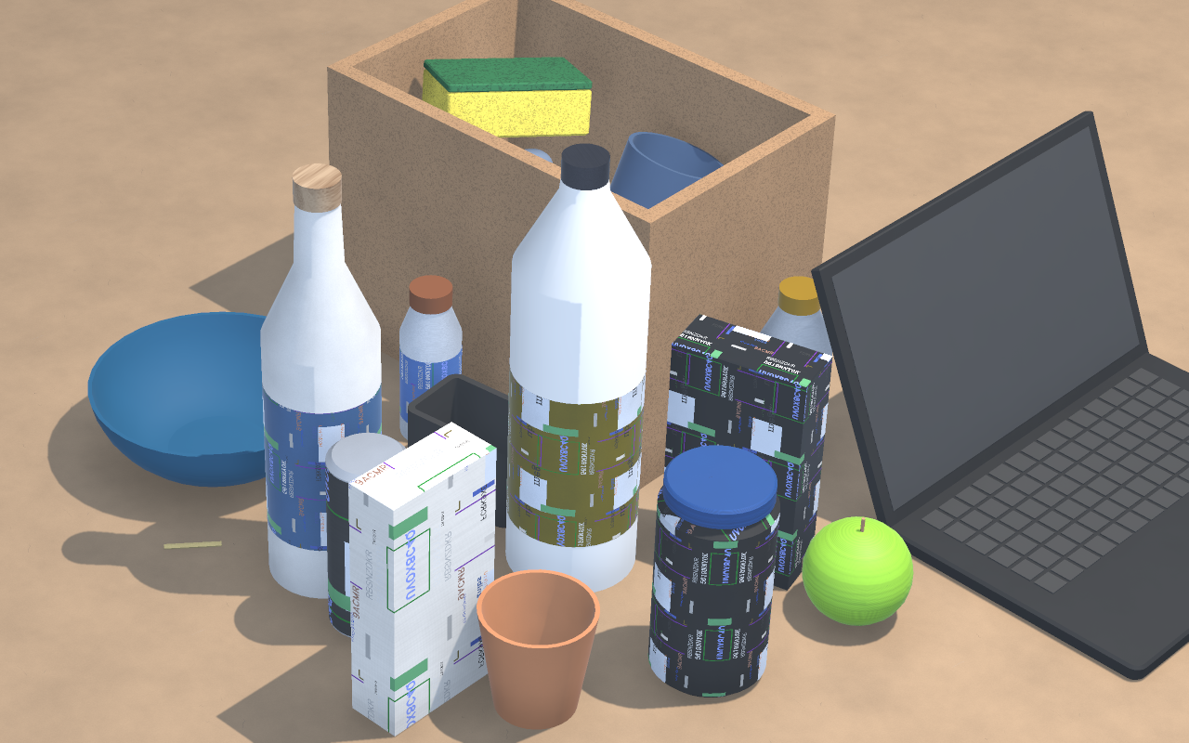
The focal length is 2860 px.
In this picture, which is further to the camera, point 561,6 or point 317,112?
point 317,112

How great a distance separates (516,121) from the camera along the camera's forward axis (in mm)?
2039

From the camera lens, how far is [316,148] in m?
2.36

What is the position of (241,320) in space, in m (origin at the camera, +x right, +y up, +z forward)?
(-0.253, 0.036, 2.054)

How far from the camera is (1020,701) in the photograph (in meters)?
1.83

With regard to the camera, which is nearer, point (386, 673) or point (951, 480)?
point (386, 673)

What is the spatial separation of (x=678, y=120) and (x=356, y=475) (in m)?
0.45

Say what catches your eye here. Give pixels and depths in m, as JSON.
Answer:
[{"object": "sponge", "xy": [512, 95], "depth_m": 2.030}, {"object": "laptop", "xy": [1023, 401], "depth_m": 2.041}]

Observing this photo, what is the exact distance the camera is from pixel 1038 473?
6.583ft

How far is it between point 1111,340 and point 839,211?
0.963 ft

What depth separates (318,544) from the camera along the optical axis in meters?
1.86

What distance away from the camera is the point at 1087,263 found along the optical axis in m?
2.08

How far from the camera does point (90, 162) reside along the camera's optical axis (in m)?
2.33

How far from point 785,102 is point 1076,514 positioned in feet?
1.15

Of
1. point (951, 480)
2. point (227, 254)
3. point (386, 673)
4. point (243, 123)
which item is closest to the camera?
point (386, 673)

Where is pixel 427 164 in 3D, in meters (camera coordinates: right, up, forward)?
(-0.116, 0.144, 1.997)

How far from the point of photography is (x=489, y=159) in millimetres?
1949

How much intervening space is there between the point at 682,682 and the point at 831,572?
124mm
